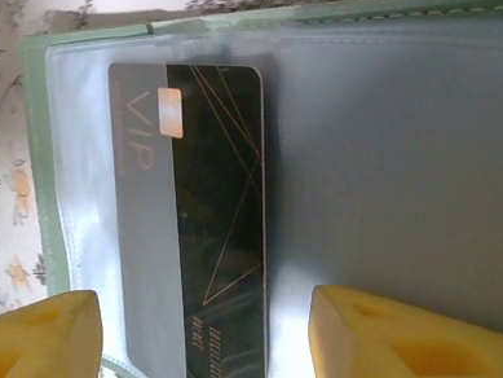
Answer true or false: the grey-green folding wallet at pixel (437, 154) is to the left of the card at pixel (188, 122). false
If a sensor reports each object's distance from the lens in meters, which reading would be lower, the card at pixel (188, 122) or the grey-green folding wallet at pixel (437, 154)? the grey-green folding wallet
Moving from the card at pixel (188, 122) to the grey-green folding wallet at pixel (437, 154), does the horizontal pixel coordinate increase? yes
Would the grey-green folding wallet at pixel (437, 154) take up less of the picture if it were relocated to the card at pixel (188, 122)'s position? yes
